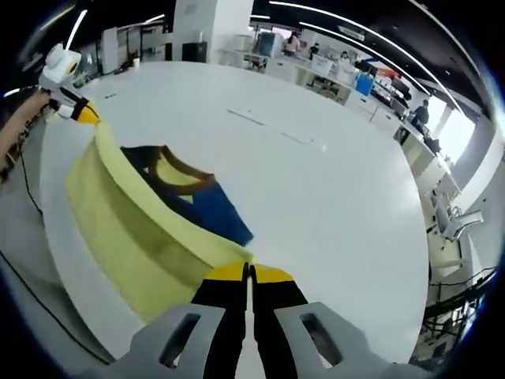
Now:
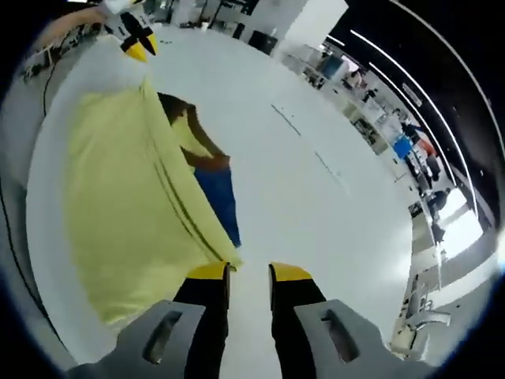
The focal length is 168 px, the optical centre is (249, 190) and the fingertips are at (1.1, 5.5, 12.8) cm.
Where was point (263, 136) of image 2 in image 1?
[232, 142]
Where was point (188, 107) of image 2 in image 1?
[161, 149]
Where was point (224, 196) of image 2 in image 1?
[225, 204]
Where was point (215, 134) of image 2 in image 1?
[193, 161]
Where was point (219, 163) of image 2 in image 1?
[208, 182]
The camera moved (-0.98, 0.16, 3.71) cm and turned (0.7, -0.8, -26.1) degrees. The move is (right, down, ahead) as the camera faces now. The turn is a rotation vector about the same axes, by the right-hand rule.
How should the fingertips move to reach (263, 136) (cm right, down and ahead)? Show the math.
Match in image 1: (232, 142)
Lens distortion: small
With the camera's turn undone = (232, 142) rotated by (-0.7, 0.8, 26.1) degrees = (257, 142)
Shift in x = 257 − 263 = -6 px, too small to triangulate
Depth ≈ 31.0 cm
Right of the camera ≈ 2.7 cm
Down from the camera ≈ -10.4 cm
Offset = (right, down, depth) − fingertips = (2.7, -10.4, 31.0) − (1.1, 5.5, 12.8) = (1.6, -15.9, 18.2) cm
Would closing now pinch that exact spot? no
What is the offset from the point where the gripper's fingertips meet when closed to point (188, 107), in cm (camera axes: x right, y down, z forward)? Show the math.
Match in image 1: (161, 149)
Lens distortion: too large to triangulate
Depth ≈ 25.0 cm
Right of the camera ≈ -10.5 cm
Down from the camera ≈ -14.2 cm
Offset = (right, down, depth) − fingertips = (-10.5, -14.2, 25.0) − (1.1, 5.5, 12.8) = (-11.6, -19.7, 12.2) cm
Would closing now pinch that exact spot? no
